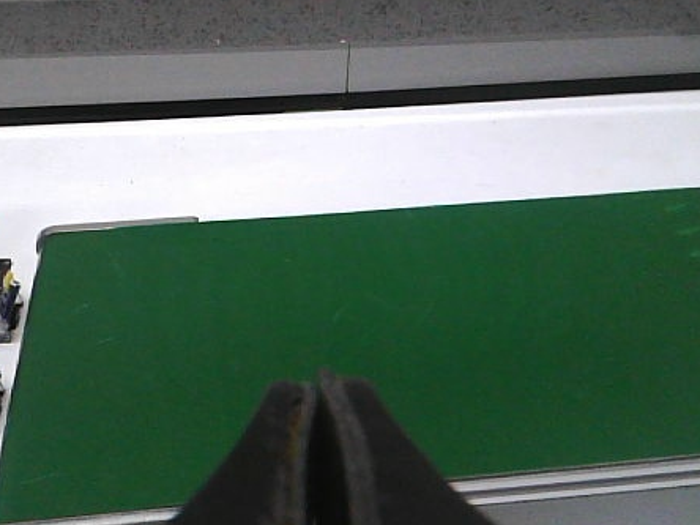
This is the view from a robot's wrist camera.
Which is closest to the camera between pixel 508,434 and pixel 423,459?
Answer:
pixel 423,459
Which is closest to the camera between pixel 514,360 and pixel 555,22?
Answer:
pixel 514,360
Which is closest to the camera between pixel 489,115 and pixel 207,264?
Answer:
pixel 207,264
please estimate depth for pixel 279,311
I need it in cm. Number only.
Answer:
34.8
how far away is pixel 514,360 from pixel 555,22
I need it in cm. Number only.
Answer:
28.7
What's the length of the vector from pixel 207,264 to pixel 489,115 (cm)? Number only.
Answer:
28.1
